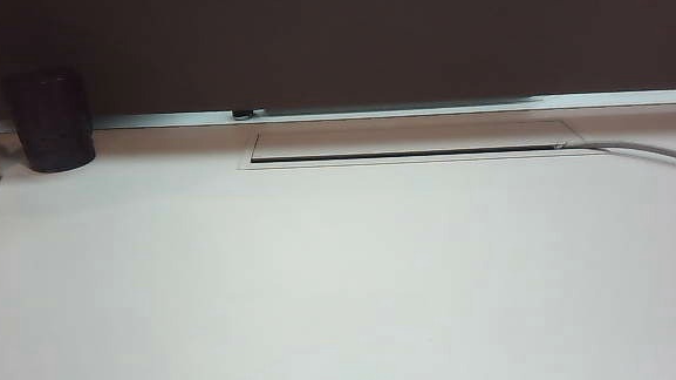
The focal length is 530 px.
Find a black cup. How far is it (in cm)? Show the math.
Location: (47, 100)
Edge pixels: (39, 70), (61, 170)
Span in pixels = sqrt((61 - 39)^2 + (170 - 70)^2) = 102 px
Real span ≈ 10.9 cm
Depth = focal length * real span / span in pixels = 530 * 10.9 / 102 = 56.6 cm
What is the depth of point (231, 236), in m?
0.46
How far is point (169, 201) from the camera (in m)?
0.53
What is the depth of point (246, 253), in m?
0.44
